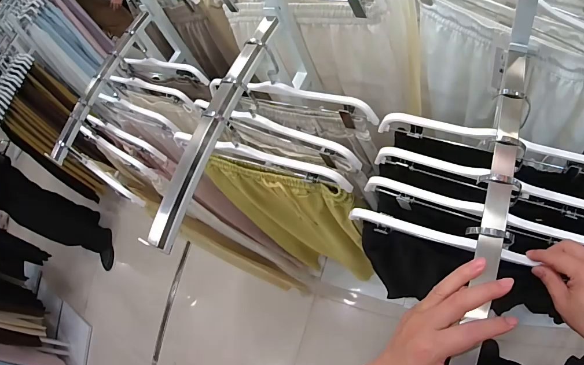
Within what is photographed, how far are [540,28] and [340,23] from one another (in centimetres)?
32.8

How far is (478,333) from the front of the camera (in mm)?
256

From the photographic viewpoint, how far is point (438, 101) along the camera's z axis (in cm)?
64.9

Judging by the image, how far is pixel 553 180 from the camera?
45.3 centimetres

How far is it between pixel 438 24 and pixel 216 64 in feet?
1.77

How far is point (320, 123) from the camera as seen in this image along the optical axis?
651mm

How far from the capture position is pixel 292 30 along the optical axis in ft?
1.95

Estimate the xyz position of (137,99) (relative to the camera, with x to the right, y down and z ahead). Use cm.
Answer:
(-43.8, -20.4, 89.1)

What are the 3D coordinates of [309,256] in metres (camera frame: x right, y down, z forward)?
(0.060, 0.296, 1.421)

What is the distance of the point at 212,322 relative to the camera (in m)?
1.62

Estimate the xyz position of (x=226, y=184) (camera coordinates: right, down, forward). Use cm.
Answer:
(-15.4, 0.7, 82.2)

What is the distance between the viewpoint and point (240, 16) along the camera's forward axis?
655 mm

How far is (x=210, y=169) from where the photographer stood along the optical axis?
72.0 centimetres

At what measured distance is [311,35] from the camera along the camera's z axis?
61.4 cm
